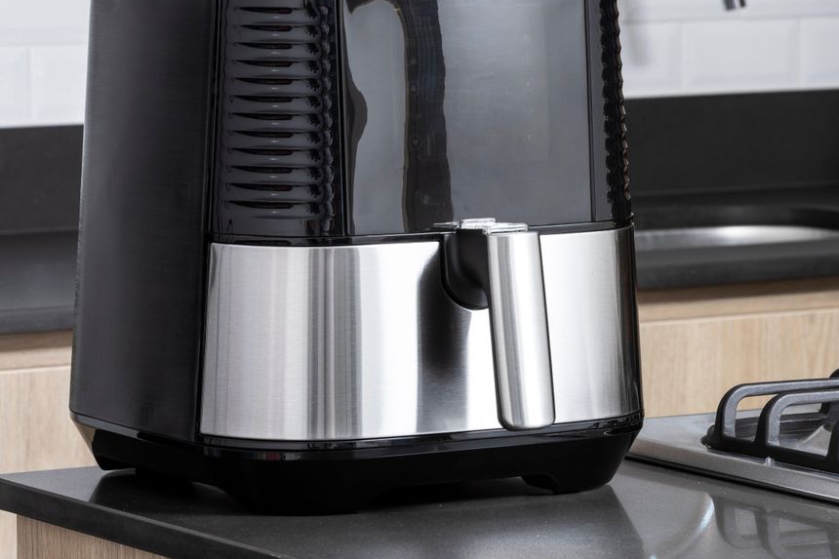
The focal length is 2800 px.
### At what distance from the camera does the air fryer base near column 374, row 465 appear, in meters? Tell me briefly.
1.72 m, roughly.

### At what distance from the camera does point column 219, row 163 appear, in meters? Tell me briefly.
1.72 m, roughly.

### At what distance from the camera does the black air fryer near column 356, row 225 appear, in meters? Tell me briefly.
1.71 m, roughly.

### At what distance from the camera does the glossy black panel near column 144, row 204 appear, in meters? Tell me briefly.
1.77 m, roughly.

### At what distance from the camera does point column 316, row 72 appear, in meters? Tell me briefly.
1.71 m, roughly.

